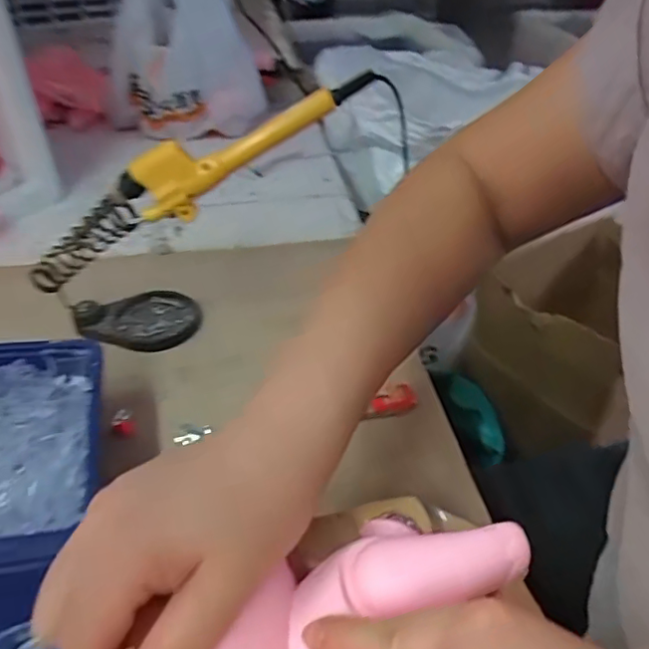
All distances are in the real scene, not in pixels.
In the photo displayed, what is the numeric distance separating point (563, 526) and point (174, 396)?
315 millimetres

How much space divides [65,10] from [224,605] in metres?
1.41

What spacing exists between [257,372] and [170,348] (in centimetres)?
8.2

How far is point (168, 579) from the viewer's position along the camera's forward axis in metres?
0.19

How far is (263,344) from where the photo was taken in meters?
0.43

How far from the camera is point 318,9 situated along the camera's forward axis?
245.0 cm

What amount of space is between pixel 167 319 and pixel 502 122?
0.947 ft

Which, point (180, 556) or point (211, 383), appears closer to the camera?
point (180, 556)

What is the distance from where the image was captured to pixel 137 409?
1.278 ft

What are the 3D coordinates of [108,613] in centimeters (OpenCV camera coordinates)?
(-6.9, 9.3, 18.4)

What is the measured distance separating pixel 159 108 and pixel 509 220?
0.57m

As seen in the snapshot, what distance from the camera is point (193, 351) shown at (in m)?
0.44

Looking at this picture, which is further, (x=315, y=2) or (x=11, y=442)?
(x=315, y=2)

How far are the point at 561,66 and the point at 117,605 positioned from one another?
0.32 m

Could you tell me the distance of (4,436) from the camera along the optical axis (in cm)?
32.4

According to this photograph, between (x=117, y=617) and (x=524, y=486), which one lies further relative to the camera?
(x=524, y=486)

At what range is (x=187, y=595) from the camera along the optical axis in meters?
0.19

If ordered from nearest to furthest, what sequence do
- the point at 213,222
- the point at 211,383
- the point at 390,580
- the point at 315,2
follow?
the point at 390,580 < the point at 211,383 < the point at 213,222 < the point at 315,2

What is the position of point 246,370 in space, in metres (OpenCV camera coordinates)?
(-0.055, 0.033, 0.408)

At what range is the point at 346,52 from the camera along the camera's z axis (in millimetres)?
1226

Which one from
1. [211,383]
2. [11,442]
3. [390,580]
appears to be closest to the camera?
[390,580]

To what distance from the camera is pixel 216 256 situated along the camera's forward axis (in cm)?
54.4

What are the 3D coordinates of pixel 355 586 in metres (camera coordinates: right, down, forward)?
(0.012, 0.096, 0.211)
